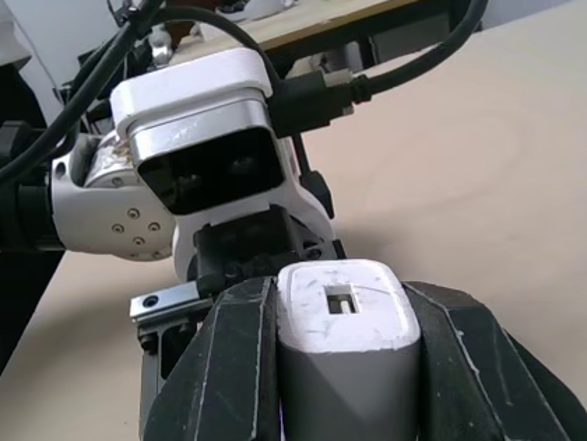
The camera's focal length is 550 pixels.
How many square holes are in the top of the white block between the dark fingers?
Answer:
One
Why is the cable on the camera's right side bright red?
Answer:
It isn't red; it's black.
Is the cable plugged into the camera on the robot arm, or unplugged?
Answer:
Plugged in
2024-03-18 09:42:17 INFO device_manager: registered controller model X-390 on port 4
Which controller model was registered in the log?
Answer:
X-390
For this image, is the spot located at x=348, y=387 less than 2.1 inches away from the camera?
Answer:
no
